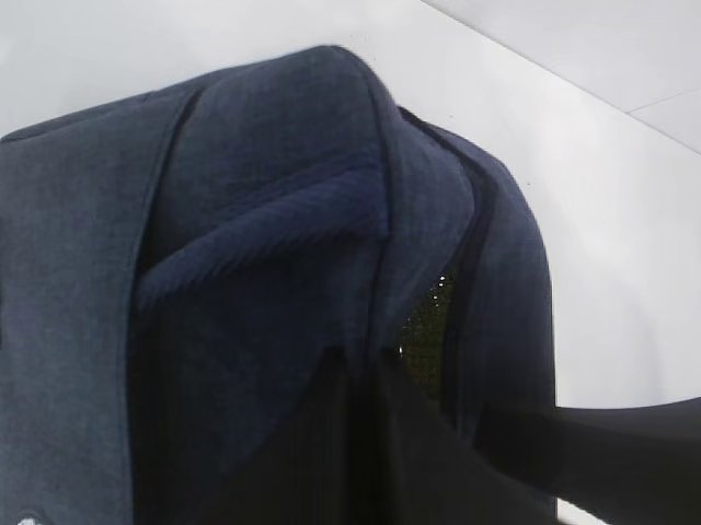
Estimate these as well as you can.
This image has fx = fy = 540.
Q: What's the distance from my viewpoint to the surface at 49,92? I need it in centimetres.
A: The distance between the lens and the surface at 49,92 is 28.0 cm.
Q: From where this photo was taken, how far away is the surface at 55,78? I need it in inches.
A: The depth of the surface at 55,78 is 11.1 in.
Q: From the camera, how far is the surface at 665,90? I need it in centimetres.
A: The camera sees the surface at 665,90 at a depth of 57.8 cm.
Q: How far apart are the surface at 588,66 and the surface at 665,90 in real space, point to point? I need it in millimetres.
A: The direct distance between the surface at 588,66 and the surface at 665,90 works out to 104 mm.
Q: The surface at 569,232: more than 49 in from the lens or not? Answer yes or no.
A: No.
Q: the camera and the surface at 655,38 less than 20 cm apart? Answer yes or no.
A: No.
